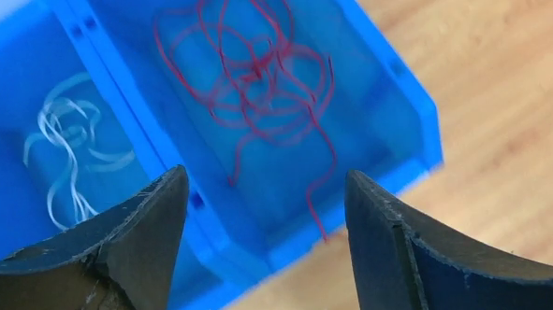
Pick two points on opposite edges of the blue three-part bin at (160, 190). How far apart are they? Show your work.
Physical span: about 24.3 cm
Edge pixels: (34, 0), (232, 298)
Span in pixels = sqrt((232 - 34)^2 + (298 - 0)^2) = 358 px
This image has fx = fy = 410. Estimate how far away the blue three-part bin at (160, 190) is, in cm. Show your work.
Depth = focal length * physical span / span in pixels = 410 * 24.3 / 358 = 27.8 cm
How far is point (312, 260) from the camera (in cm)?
33.2
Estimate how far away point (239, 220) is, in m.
0.28
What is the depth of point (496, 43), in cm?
34.2
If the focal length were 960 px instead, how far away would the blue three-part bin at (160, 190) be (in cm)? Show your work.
Depth = focal length * physical span / span in pixels = 960 * 24.3 / 358 = 65.2 cm
